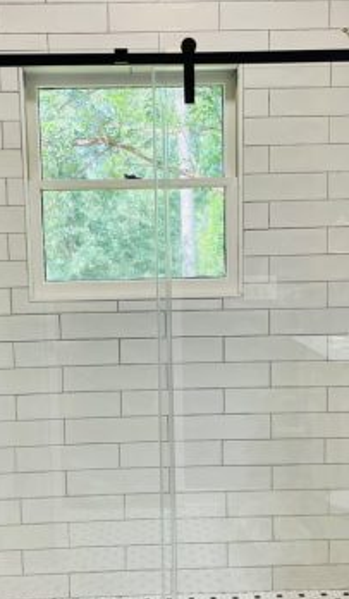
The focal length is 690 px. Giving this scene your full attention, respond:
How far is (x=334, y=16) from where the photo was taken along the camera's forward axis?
2.64 m

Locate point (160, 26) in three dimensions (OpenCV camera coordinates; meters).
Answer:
(-0.05, -1.01, 2.61)

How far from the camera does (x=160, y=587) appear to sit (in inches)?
101

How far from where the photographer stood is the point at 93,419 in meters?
2.62

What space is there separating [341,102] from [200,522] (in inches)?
65.1

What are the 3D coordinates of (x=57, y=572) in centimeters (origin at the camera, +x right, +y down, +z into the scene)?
(-46, 107, 262)

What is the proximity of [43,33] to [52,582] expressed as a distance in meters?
2.09

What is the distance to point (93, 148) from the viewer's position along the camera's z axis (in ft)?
8.37

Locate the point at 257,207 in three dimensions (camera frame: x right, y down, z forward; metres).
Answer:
(0.31, -0.34, 2.60)

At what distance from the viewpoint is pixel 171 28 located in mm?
2622

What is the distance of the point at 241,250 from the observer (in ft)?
8.49

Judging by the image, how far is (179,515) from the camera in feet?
8.69

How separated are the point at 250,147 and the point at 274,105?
0.54 ft

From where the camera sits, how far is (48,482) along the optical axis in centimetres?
262

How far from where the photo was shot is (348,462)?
263cm

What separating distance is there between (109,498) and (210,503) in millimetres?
398

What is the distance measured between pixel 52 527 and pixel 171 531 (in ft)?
1.52

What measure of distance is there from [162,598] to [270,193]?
5.15 ft
